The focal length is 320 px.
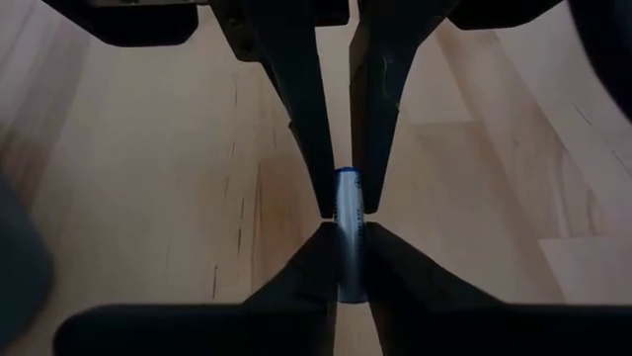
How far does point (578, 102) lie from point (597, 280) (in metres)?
0.13

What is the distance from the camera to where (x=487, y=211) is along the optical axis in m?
0.17

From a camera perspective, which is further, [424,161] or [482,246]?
[424,161]

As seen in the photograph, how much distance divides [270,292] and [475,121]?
0.19 meters

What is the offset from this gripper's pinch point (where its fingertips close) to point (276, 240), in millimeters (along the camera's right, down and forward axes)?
(-30, 10, 44)

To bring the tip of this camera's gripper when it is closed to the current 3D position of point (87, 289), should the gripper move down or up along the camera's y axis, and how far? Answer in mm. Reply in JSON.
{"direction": "down", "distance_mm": 28}

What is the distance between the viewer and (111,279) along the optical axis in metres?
0.14

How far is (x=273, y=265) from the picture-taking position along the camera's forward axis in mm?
148

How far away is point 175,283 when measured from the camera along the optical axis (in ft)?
0.46

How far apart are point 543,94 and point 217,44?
0.23m

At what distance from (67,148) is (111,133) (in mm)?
23

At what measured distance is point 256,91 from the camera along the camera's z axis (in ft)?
0.67

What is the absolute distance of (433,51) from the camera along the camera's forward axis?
23.4cm

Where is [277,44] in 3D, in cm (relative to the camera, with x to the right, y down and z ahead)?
(-1.2, -4.1, 9.5)

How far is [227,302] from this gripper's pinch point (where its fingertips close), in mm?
66

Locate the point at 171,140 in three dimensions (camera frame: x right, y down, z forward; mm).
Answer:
(-83, -23, 180)

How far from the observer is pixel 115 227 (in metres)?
0.15

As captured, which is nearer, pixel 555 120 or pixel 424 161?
pixel 424 161

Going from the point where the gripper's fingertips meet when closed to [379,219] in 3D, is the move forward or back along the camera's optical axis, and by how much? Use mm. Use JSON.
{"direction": "forward", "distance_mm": 53}

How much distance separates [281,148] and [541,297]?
0.485ft

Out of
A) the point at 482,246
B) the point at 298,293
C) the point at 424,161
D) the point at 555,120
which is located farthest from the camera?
the point at 555,120

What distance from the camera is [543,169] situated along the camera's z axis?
0.18m

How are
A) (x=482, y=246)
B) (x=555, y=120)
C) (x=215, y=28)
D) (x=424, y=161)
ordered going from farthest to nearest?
1. (x=215, y=28)
2. (x=555, y=120)
3. (x=424, y=161)
4. (x=482, y=246)

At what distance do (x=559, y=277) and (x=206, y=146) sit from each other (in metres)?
0.19

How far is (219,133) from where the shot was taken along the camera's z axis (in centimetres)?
18.5

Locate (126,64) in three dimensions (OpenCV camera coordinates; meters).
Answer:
(-0.126, -0.077, 0.209)

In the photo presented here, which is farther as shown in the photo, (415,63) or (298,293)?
(415,63)
